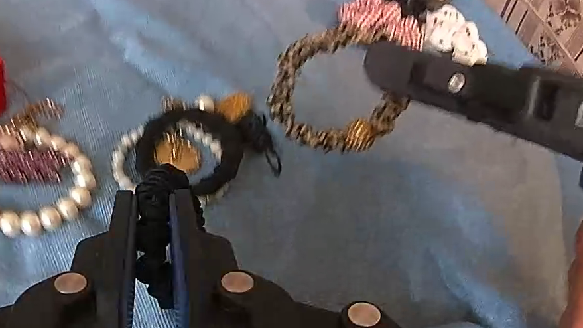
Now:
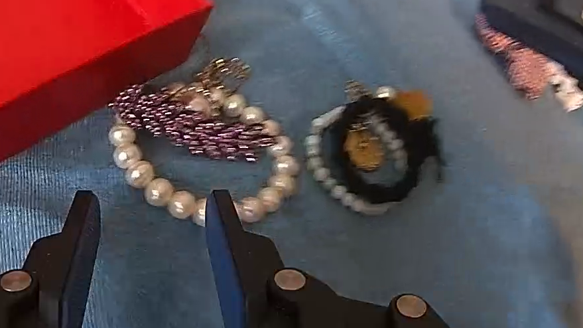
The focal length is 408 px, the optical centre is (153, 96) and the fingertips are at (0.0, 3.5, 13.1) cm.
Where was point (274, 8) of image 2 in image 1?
[95, 50]
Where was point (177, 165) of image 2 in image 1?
out of view
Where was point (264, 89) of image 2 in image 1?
[74, 119]
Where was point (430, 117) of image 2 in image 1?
[252, 115]
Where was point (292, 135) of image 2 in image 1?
[94, 154]
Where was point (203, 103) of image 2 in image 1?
[11, 140]
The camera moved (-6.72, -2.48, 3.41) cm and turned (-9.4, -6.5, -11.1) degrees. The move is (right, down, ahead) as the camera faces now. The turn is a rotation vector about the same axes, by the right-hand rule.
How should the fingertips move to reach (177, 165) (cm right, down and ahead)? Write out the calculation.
In image 1: out of view, so can't triangulate
Depth by eye: about 15.0 cm
Right of the camera = (x - centre x) * depth / focal length = (177 - 153) * 15.0 / 408 = 0.9 cm
Down from the camera = (y - centre y) * depth / focal length = (165 - 96) * 15.0 / 408 = 2.5 cm
Offset = (right, down, depth) - fingertips = (0.9, 2.5, 15.0) - (0.0, 3.5, 13.1) = (0.9, -1.0, 1.9) cm
Is that point where the fingertips would close? no
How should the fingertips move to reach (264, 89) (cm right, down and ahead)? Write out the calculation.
In image 1: (74, 119)
Lens distortion: small
With the camera's turn undone = (74, 119) rotated by (9.4, 6.5, 11.1) degrees = (124, 41)
Parallax in x = 124 - 264 = -140 px
Pixels from centre = 124 - 153 = -29 px
Depth = (focal length * move right - pixels from centre * move ahead) / parallax = (408 * (-6.72) - (-29) * 3.41) / (-140) = (-2741.76 - (-98.89)) / (-140) = -2642.87 / (-140) = 18.9 cm
Right of the camera: about 5.3 cm
Down from the camera: about -0.3 cm
Offset = (right, down, depth) - fingertips = (5.3, -0.3, 18.9) - (0.0, 3.5, 13.1) = (5.3, -3.8, 5.8) cm
Is that point where the fingertips would close? no
